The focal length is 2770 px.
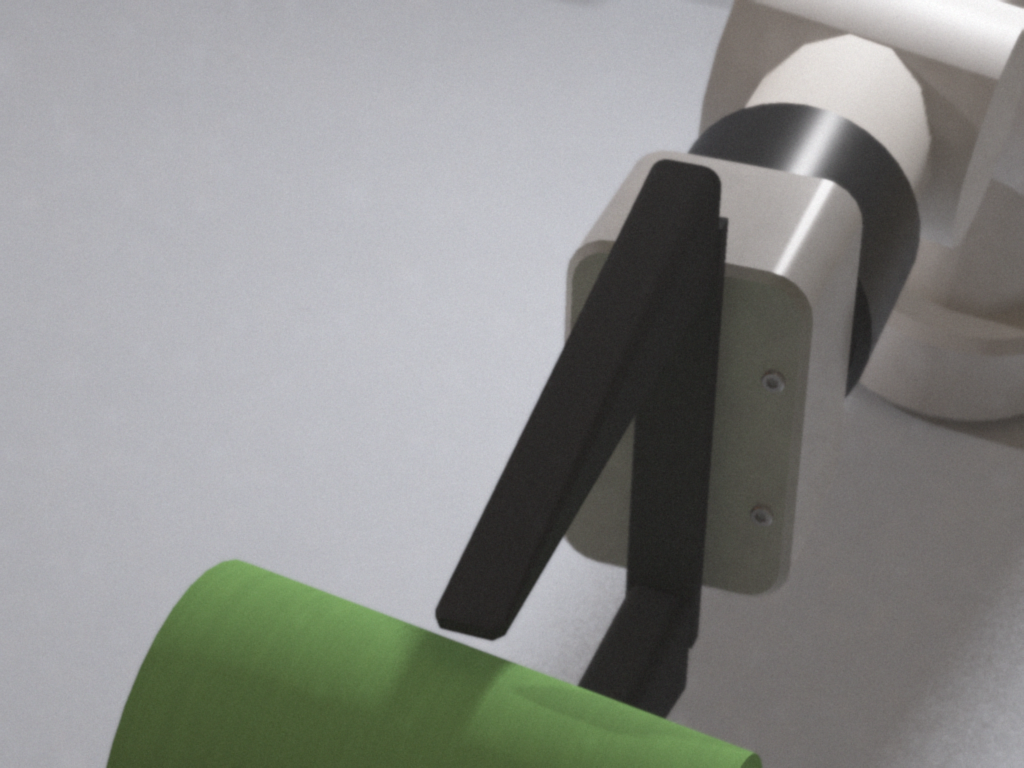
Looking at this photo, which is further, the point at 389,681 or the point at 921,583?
the point at 921,583

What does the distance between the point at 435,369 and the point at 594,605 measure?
4.79 inches

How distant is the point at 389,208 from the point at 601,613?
0.220m

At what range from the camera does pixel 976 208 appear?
2.413 ft

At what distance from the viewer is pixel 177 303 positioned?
93.2 cm

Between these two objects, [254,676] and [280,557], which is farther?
[280,557]

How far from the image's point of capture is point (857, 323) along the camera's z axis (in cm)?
61.3

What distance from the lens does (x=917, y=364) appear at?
0.924 m

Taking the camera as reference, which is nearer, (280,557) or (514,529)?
(514,529)

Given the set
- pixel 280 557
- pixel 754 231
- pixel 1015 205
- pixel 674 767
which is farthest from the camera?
pixel 1015 205

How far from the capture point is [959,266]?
0.919 meters

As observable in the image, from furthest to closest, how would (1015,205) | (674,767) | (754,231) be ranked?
(1015,205) > (754,231) > (674,767)

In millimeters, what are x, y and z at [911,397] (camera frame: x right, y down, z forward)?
(134, 5, 932)

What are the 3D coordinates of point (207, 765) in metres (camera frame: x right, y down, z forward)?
(-0.050, 0.062, 0.453)

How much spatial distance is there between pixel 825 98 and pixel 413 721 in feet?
0.851

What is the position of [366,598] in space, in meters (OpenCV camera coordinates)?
(-0.043, 0.064, 0.827)

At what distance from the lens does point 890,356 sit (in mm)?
929

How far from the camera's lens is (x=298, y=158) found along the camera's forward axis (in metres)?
1.014

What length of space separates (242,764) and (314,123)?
0.604m

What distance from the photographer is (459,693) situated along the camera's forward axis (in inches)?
18.13

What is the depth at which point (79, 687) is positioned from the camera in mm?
780

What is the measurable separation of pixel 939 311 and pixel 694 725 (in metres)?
0.198

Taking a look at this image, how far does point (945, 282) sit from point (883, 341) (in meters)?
0.028
